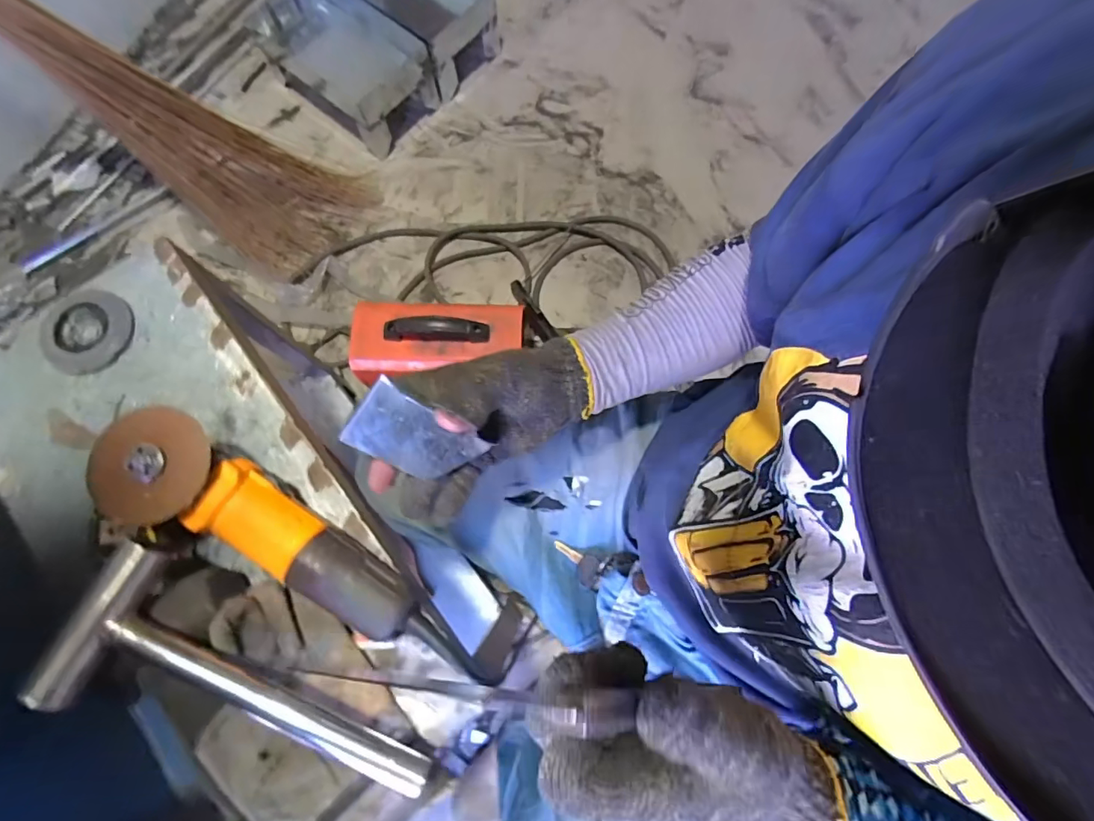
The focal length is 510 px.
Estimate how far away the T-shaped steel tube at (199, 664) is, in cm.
38.8
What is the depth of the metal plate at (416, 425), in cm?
37.8
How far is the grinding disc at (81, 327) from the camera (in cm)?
53.3
